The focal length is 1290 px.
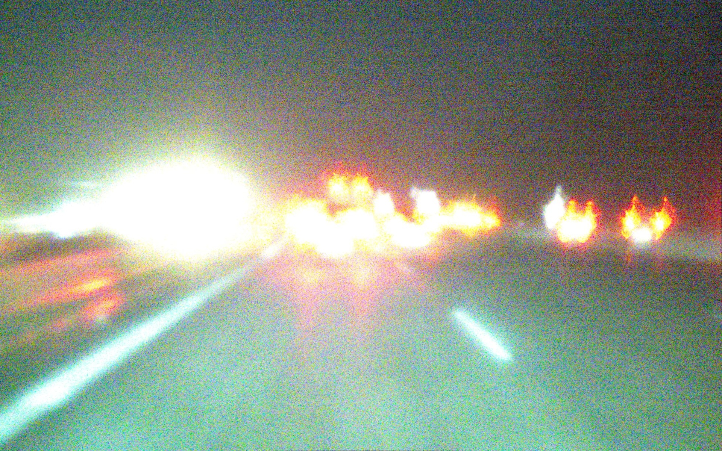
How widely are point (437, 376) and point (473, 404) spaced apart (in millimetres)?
1945

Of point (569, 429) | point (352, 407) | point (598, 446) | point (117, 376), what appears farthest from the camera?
point (117, 376)

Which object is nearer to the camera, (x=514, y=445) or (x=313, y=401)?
(x=514, y=445)

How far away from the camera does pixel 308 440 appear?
28.1 ft

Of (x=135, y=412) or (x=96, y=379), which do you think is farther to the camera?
(x=96, y=379)

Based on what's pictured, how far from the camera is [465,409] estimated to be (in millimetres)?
9798

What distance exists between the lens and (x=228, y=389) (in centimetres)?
1087

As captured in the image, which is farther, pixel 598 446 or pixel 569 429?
pixel 569 429

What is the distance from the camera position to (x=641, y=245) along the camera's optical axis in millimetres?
62604

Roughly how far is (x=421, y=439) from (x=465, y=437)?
1.34 ft

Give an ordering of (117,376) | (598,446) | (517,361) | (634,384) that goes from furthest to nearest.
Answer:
(517,361) > (117,376) > (634,384) > (598,446)

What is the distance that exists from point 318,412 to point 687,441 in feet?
8.89

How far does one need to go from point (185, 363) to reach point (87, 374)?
1037 mm

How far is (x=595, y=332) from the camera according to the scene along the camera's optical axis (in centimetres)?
1564

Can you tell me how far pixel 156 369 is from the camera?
39.7 feet

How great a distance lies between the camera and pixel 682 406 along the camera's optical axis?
398 inches

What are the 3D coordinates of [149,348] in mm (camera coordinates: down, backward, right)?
(1392, -14128, -2298)

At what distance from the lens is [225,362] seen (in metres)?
12.4

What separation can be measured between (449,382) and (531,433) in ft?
7.38

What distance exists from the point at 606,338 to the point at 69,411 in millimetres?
7561

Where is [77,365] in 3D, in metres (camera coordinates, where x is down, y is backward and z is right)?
(1.40, -12.51, -2.73)

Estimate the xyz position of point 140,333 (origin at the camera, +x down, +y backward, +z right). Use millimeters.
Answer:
(1299, -14918, -2526)

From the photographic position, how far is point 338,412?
9.73 m
